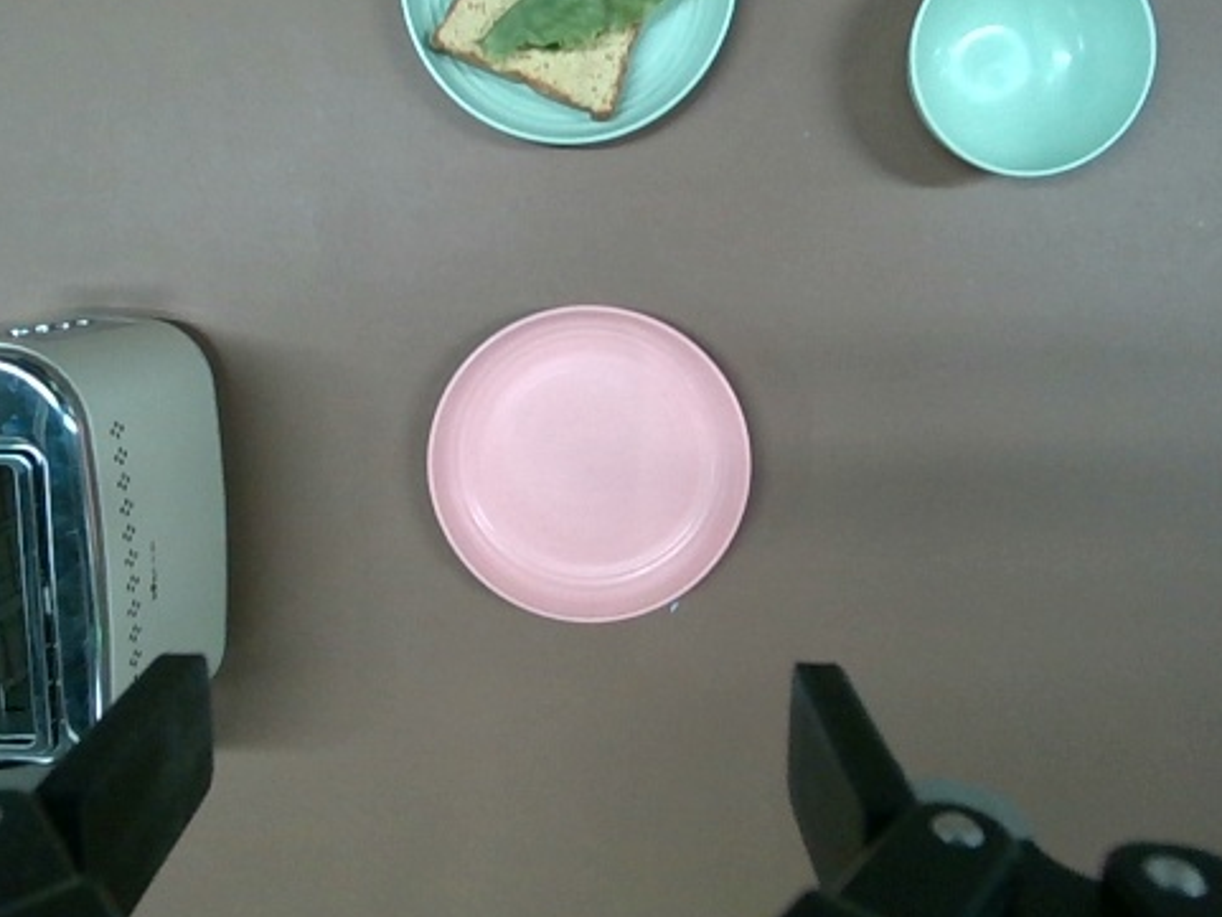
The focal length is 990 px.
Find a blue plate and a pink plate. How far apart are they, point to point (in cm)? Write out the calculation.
Blue plate: at (684, 39), depth ≈ 58.8 cm
Pink plate: at (588, 458), depth ≈ 62.6 cm
Difference in the image plane ≈ 26.1 cm
Depth difference = 62.6 − 58.8 = 3.8 cm
Total distance = √(difference in the image plane² + depth difference²) = √(26.1² + 3.8²) = 26.4 cm
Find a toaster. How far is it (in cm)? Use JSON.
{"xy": [52, 448], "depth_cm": 45.5}
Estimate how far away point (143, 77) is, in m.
0.613
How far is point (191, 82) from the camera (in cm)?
61.2
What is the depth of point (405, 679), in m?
0.649
